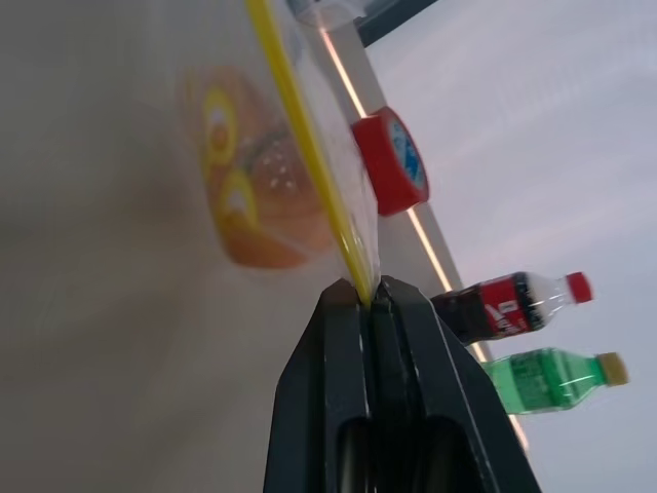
[INFO] the spot at (616, 72) vs the spot at (394, 63) nearer: the spot at (616, 72)
[INFO] closer: the spot at (400, 475) or the spot at (423, 23): the spot at (400, 475)
[INFO] the spot at (380, 297) depth (from camera): 3.1 in
[INFO] camera depth of the spot at (302, 345): 2.7 in
[INFO] the spot at (487, 139) depth value: 29.3 in
[INFO] estimated 3D distance, the spot at (487, 139) to the spot at (423, 23): 10.0 in
